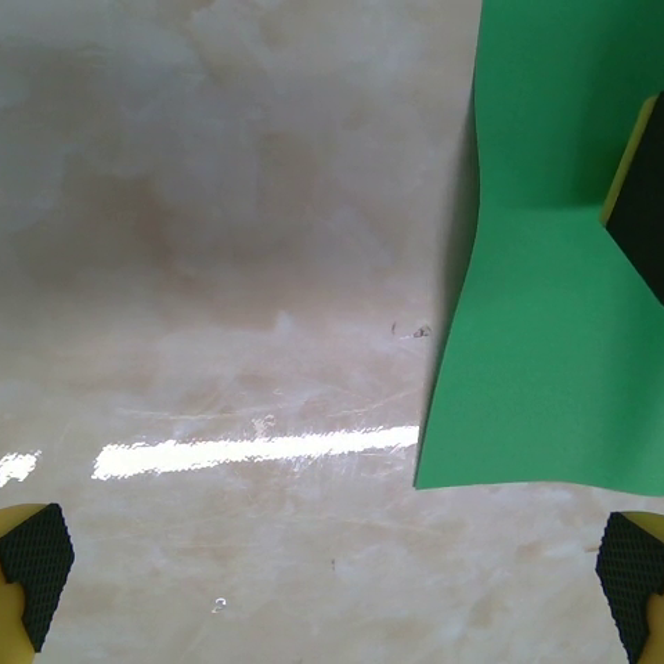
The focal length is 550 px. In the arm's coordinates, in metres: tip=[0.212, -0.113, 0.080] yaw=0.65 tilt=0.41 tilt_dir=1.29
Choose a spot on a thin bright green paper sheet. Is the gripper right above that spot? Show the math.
Thin bright green paper sheet: pixel (577, 381)
Where the gripper would land: (254, 405)
Gap right in the picture: about 0.115 m
Gap up in the picture: about -0.002 m
Picture right, in the arm's axes = (cos(yaw), sin(yaw)) = (cos(0.65), sin(0.65)) = (0.796, 0.605)
Picture up, in the arm's axes = (-sin(yaw), cos(yaw)) = (-0.605, 0.796)
Move = gap right * picture right + gap up * picture up = 0.115 * (0.796, 0.605) + (-0.002) * (-0.605, 0.796) = (0.093, 0.068) m
Goal = tip + move = (0.212, -0.113) + (0.093, 0.068) = (0.305, -0.045) m
Length of the move = sqrt(0.093^2 + 0.068^2) = 0.115 m
Lined up (within 0.02 m)? 0.115 >= 0.02, so no
